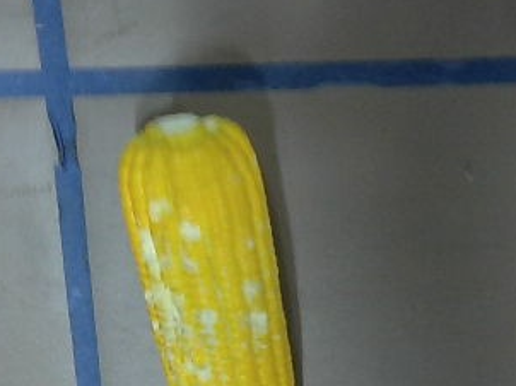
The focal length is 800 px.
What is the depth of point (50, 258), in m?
0.321
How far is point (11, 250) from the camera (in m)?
0.319
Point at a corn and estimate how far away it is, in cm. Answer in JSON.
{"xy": [192, 180], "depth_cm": 27.5}
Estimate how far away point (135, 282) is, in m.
0.326
